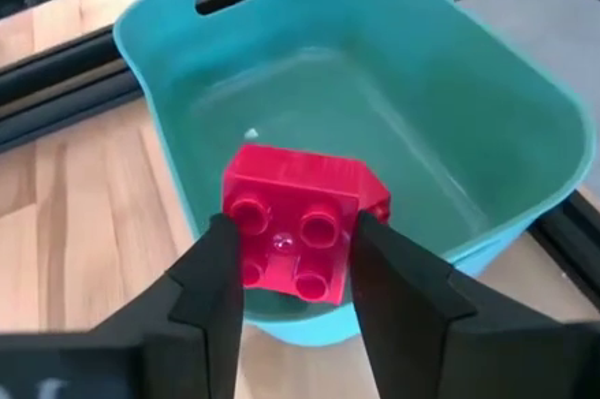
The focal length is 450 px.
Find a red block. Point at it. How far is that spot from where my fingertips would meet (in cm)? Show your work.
Where the fingertips would meet: at (298, 237), depth ≈ 10.9 cm
Red block: at (295, 231), depth ≈ 11.0 cm
Ahead = object depth - fingertip depth = 11.0 - 10.9 = 0.1 cm
Right of the fingertips ≈ -0.1 cm
Down from the fingertips ≈ -0.1 cm
Distance = sqrt(ahead^2 + right^2 + down^2) = sqrt(0.1^2 + (-0.1)^2 + (-0.1)^2) = 0.2 cm
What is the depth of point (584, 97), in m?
1.24
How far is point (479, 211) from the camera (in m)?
0.21
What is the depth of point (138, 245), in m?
0.24
